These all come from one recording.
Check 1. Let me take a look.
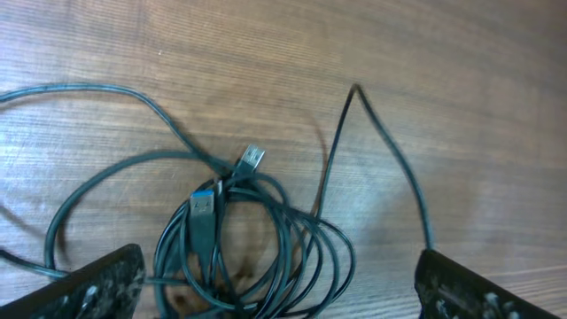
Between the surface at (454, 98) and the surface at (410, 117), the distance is 68 mm.
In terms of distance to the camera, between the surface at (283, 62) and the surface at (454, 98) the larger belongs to the surface at (454, 98).
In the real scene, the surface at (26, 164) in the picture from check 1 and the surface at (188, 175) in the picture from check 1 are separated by 84 mm, point to point.
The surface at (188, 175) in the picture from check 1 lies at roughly 186 mm from the camera.
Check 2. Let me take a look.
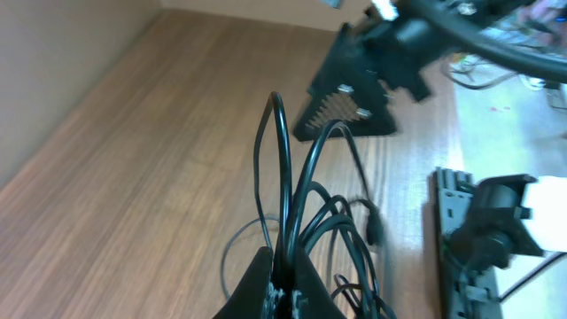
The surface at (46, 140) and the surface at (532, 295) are 1509 mm apart.
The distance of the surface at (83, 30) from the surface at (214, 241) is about 537 mm.
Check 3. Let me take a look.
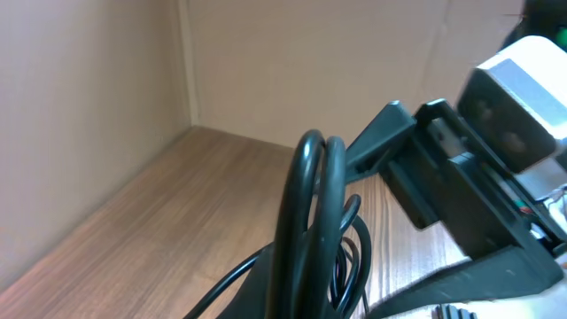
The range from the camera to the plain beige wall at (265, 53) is 772 mm.
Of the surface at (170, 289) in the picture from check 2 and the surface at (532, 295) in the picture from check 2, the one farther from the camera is the surface at (532, 295) in the picture from check 2.
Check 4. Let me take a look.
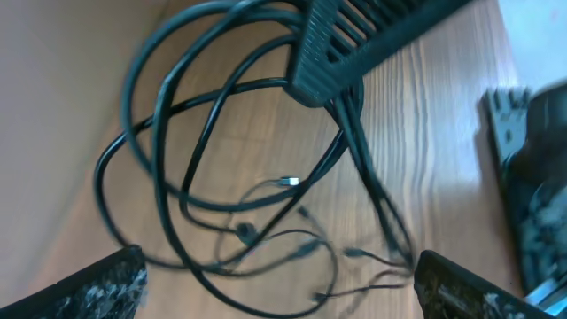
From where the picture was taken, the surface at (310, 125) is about 516 mm away.
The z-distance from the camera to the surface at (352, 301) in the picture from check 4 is 377 mm.
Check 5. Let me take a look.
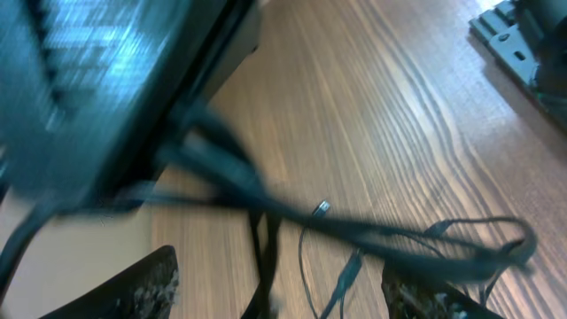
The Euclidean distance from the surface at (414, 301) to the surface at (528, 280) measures 320 mm.
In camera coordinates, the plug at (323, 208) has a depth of 454 mm.
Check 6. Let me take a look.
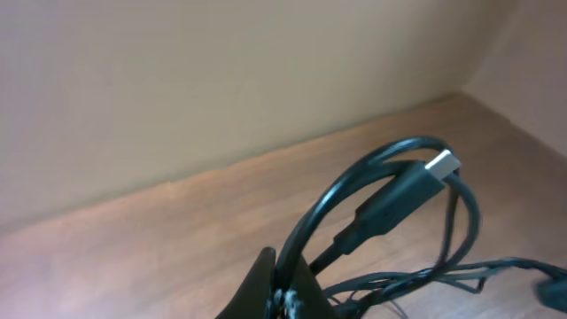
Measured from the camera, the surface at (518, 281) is 514 mm away.
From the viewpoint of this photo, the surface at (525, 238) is 574 mm away.
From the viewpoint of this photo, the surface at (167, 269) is 500 mm away.
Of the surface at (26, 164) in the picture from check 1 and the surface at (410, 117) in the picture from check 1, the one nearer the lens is the surface at (26, 164) in the picture from check 1.
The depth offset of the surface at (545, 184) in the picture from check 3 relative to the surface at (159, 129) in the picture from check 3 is -676 mm.
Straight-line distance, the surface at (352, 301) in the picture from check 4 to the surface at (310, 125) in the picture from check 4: 286 mm.
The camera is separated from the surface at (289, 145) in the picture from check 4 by 507 mm.
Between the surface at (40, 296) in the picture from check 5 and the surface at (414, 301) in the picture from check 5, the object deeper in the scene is the surface at (40, 296) in the picture from check 5.
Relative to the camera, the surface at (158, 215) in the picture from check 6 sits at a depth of 571 mm.
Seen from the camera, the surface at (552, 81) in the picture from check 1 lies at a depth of 372 mm.
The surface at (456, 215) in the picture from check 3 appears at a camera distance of 168 mm.
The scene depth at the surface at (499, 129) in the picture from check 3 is 132 mm.
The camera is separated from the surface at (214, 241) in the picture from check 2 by 448 mm.
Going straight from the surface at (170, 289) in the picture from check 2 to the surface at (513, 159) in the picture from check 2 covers 1813 mm.
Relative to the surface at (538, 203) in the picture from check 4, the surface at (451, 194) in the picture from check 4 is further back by 61 mm.
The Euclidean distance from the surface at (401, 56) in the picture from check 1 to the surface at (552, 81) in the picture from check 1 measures 265 mm.
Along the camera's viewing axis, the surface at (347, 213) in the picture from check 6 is 596 mm out.
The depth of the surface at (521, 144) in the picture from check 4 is 396 mm.
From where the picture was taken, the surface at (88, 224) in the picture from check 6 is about 550 mm away.
